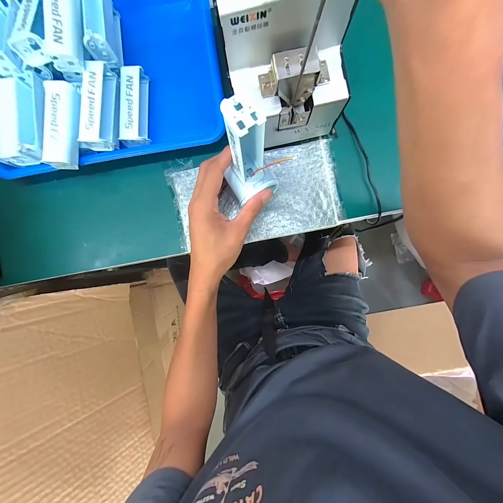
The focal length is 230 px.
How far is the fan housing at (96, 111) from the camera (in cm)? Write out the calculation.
Edge pixels: (98, 60), (98, 151)
Real size ~ 12.0 cm
Apparent size = 151 - 60 = 91 px
Distance from the camera = focal length * real size / apparent size = 230 * 12.0 / 91 = 30.3 cm
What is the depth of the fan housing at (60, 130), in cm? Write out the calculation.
Edge pixels: (62, 80), (60, 169)
Real size ~ 11.3 cm
Apparent size = sqrt((62 - 60)**2 + (169 - 80)**2) = 89 px
Distance from the camera = focal length * real size / apparent size = 230 * 11.3 / 89 = 29.2 cm
